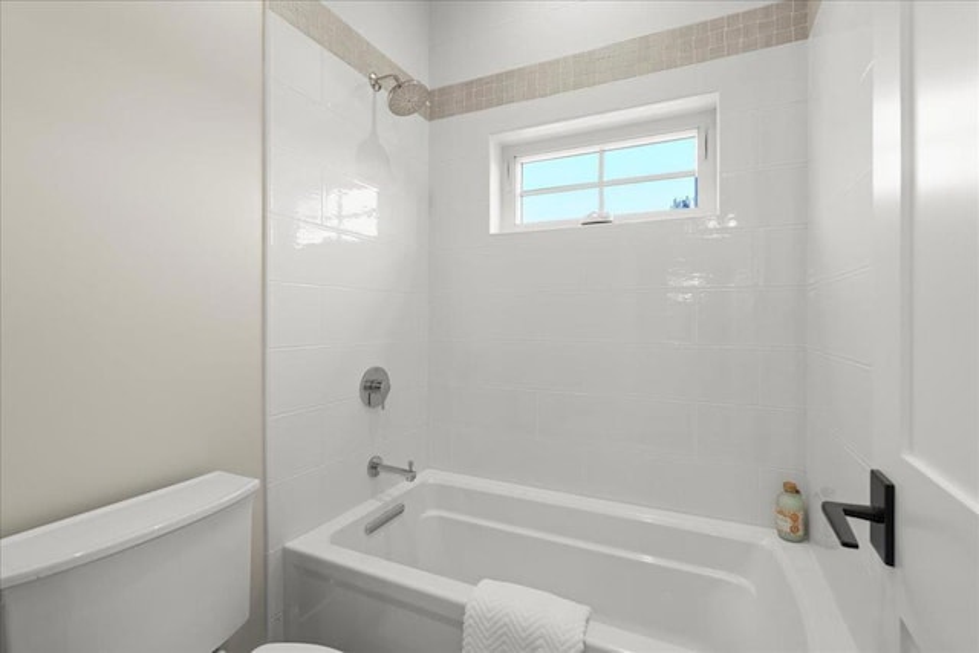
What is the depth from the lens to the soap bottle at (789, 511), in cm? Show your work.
Edges: (791, 481), (791, 542)
Real size across the line of sight: about 19.3 cm
Apparent size = 542 - 481 = 61 px
Focal length: about 450 px
Distance = focal length * real size / apparent size = 450 * 19.3 / 61 = 142.4 cm
